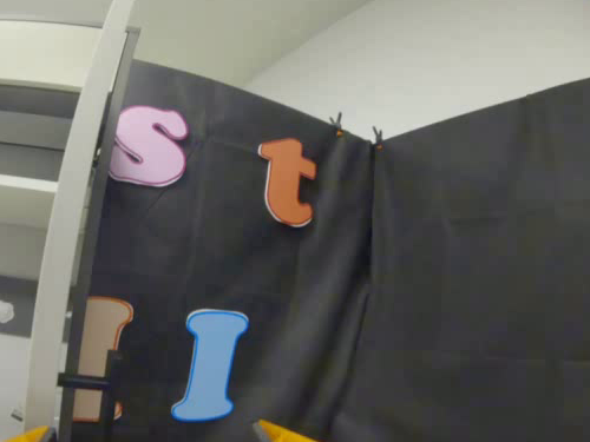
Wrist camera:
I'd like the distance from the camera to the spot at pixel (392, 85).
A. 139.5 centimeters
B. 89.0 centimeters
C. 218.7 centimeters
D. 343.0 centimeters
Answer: A.
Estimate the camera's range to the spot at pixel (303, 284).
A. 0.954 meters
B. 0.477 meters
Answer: A.
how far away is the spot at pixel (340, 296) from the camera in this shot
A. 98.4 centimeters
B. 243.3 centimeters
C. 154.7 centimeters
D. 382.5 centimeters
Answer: A.
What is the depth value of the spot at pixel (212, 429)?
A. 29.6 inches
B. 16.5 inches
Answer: A.
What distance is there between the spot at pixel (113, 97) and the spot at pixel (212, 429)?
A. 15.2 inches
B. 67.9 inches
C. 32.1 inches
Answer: C.
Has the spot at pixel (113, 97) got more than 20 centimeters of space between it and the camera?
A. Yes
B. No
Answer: A.
